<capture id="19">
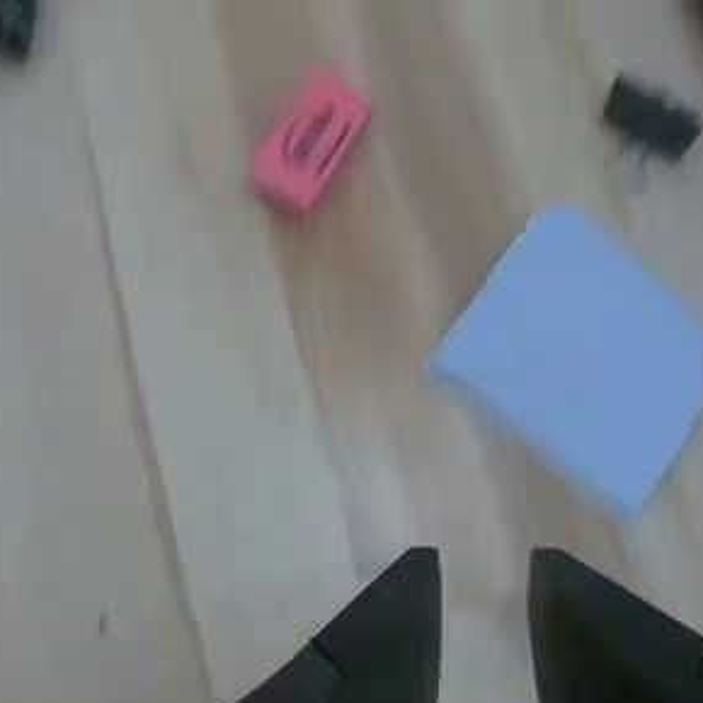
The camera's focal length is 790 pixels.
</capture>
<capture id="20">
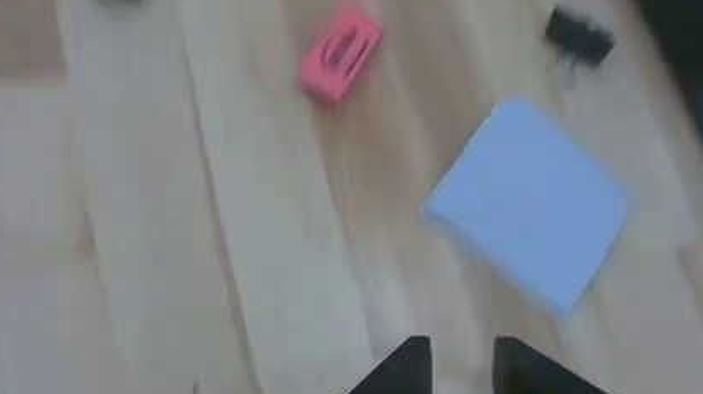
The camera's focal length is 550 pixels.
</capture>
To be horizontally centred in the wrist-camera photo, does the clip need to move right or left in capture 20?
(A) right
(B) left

B

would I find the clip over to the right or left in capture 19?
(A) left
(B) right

B

